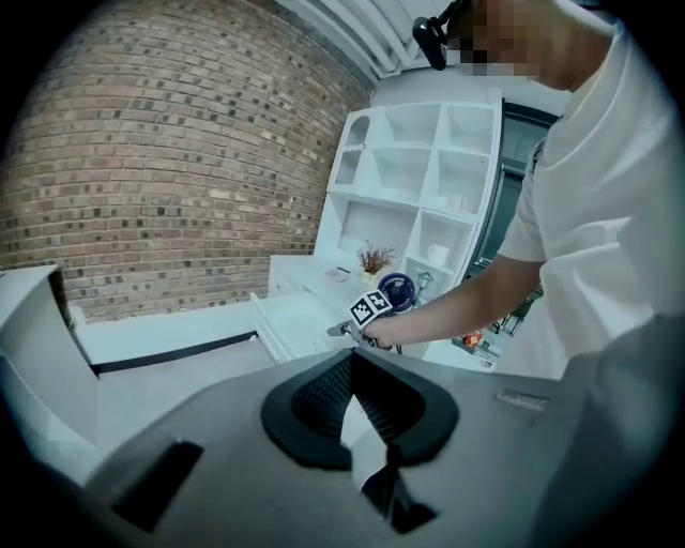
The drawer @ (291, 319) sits 68.7 cm from the camera.
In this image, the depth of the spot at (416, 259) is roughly 79.6 cm.
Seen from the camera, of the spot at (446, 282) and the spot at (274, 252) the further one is the spot at (274, 252).
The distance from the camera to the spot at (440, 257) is 75.0 cm.
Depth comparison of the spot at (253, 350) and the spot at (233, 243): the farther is the spot at (253, 350).
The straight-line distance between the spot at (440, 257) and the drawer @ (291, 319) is 77.8 cm.
